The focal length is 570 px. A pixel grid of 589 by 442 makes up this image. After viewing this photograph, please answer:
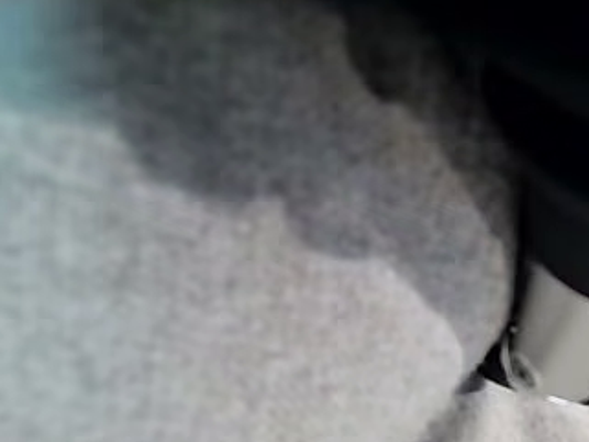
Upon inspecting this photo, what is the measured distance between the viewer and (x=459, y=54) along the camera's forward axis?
0.260 feet

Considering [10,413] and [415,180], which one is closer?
[10,413]

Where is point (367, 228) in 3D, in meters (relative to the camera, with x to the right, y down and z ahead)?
(0.010, 0.001, 0.077)

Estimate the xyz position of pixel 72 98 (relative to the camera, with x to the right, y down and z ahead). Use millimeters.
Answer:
(-24, -13, 71)

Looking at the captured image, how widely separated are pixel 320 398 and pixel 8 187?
0.042 metres

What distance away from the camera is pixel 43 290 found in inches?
2.52

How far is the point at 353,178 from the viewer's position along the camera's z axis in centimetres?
7.7

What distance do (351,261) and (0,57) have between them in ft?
0.149

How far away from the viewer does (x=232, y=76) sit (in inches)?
2.95

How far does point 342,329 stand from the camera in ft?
0.238

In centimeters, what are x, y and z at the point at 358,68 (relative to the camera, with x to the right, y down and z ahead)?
(0.9, -2.0, 8.0)

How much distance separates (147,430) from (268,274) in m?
0.023

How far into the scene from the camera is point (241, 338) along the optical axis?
2.71 inches

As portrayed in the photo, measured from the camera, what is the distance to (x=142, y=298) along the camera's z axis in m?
0.067

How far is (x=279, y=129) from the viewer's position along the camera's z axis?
0.076 m

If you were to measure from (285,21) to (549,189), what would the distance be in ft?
0.129

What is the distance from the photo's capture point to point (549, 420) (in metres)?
0.100

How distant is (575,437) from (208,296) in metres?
0.079

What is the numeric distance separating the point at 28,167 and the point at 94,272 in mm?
13
